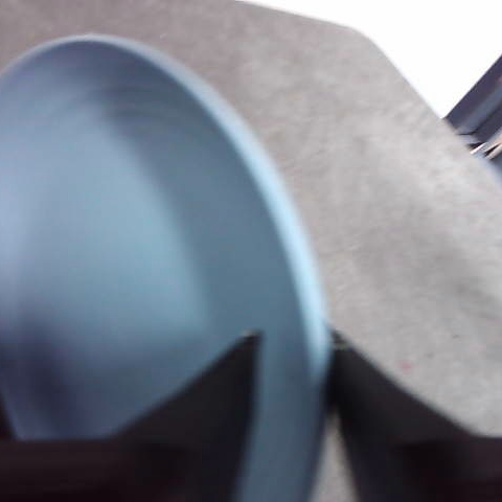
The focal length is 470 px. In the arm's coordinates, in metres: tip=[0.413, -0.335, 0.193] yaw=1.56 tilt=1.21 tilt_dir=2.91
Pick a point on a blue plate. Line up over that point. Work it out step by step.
Blue plate: pixel (109, 263)
Spot straight below the gripper: (296, 366)
Offset right in the image ≈ -0.051 m
Offset up in the image ≈ 0.062 m
Image right, in the arm's axes = (cos(yaw), sin(yaw)) = (cos(1.56), sin(1.56)) = (0.011, 1.000)
Image up, in the arm's axes = (-sin(yaw), cos(yaw)) = (-1.000, 0.011)
Move = offset right × image right + offset up × image up = -0.051 × (0.011, 1.000) + 0.062 × (-1.000, 0.011) = (-0.063, -0.050) m
Goal = tip + move = (0.413, -0.335) + (-0.063, -0.050) = (0.350, -0.385) m
Length of the move = √((-0.063)² + (-0.050)²) = 0.080 m
Lined up already (within 0.02 m)? 0.080 ≥ 0.02, so no
